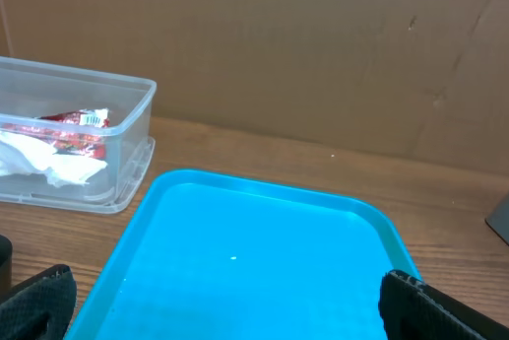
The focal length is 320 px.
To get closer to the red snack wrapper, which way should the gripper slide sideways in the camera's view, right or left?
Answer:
left
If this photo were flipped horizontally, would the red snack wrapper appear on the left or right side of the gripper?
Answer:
right
